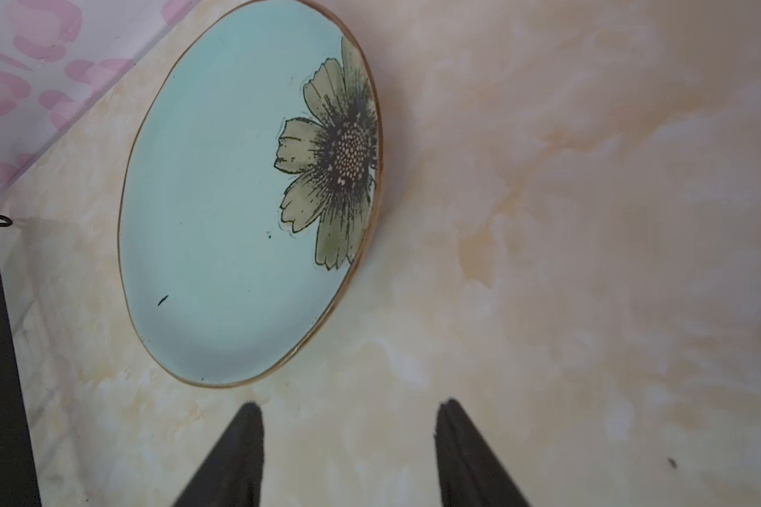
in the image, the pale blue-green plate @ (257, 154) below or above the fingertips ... above
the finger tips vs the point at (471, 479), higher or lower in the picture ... higher
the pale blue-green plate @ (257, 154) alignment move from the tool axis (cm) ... 5.5 to the left, 0.6 up
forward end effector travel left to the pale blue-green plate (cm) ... 16.1
